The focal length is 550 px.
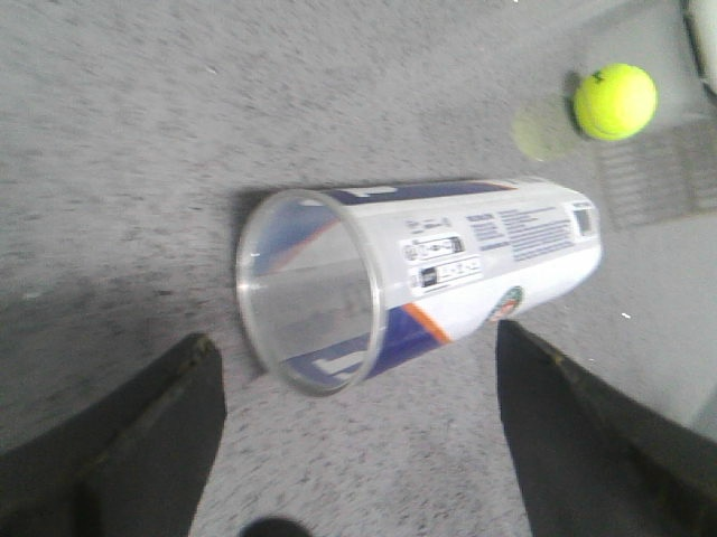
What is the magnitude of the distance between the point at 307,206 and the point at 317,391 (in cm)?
7.7

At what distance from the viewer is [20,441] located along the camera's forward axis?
0.16 metres

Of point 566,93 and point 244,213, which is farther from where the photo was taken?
point 566,93

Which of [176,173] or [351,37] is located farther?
[351,37]

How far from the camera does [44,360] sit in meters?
0.17

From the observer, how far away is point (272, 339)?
22.0cm

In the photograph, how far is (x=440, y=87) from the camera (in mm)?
354

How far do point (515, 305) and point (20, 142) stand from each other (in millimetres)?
198

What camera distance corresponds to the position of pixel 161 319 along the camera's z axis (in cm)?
19.6

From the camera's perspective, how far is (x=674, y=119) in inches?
28.84

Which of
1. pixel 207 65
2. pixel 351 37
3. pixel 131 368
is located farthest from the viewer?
pixel 351 37

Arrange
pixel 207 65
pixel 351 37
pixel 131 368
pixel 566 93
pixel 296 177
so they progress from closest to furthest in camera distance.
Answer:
pixel 131 368 < pixel 207 65 < pixel 296 177 < pixel 351 37 < pixel 566 93

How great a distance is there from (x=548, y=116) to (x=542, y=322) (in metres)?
0.18

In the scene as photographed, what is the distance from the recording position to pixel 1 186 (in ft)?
0.56

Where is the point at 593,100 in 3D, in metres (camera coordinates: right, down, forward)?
(0.200, -0.123, 0.473)

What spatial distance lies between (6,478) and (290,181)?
19.3 cm

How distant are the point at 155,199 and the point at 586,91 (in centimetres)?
39.8

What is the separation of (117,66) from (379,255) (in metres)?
0.12

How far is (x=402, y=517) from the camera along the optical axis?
0.854 ft

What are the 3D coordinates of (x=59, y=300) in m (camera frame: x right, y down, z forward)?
(-0.094, 0.018, 0.174)

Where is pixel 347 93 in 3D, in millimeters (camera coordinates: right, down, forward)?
(-6, -80, 291)

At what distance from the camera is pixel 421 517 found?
26.9cm

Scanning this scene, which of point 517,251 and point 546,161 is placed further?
point 546,161
